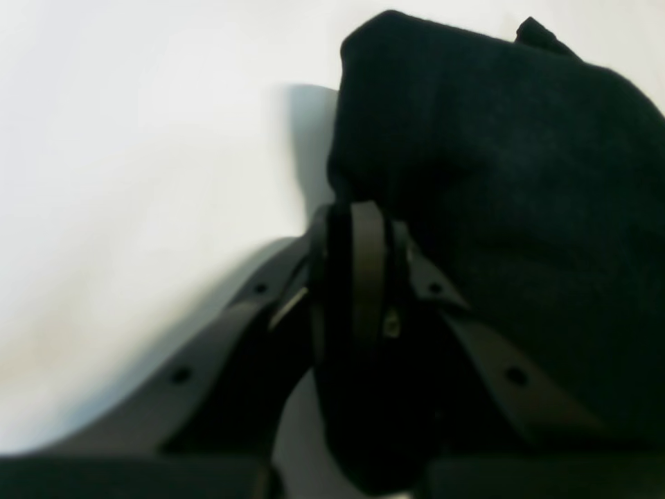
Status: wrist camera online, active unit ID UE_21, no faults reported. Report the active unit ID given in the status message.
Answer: Unit ID UE_21
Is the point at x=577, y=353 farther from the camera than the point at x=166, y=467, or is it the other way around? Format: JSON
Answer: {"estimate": "point at x=577, y=353"}
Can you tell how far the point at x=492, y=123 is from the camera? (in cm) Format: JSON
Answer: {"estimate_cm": 14}
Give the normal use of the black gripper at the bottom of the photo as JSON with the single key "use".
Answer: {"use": "grasping and holding objects"}
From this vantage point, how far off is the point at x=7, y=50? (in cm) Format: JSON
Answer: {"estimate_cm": 12}
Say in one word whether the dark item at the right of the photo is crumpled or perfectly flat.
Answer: Crumpled
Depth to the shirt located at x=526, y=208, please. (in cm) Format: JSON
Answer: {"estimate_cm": 14}
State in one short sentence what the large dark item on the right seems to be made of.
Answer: It seems to be made of soft fabric.
